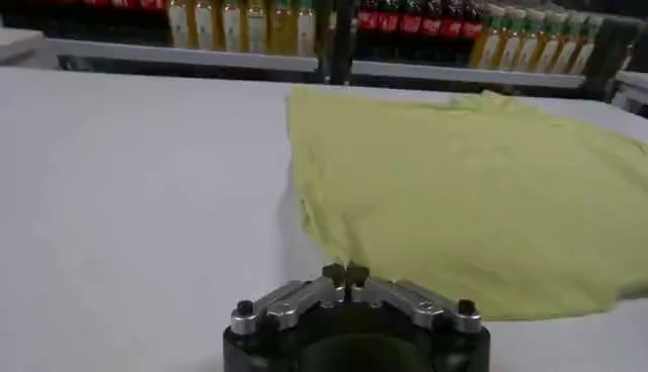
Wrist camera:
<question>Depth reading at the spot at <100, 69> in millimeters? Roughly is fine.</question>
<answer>1134 millimetres</answer>
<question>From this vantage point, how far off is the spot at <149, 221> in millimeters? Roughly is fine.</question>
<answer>252 millimetres</answer>
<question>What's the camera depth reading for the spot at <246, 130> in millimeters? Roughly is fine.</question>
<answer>405 millimetres</answer>
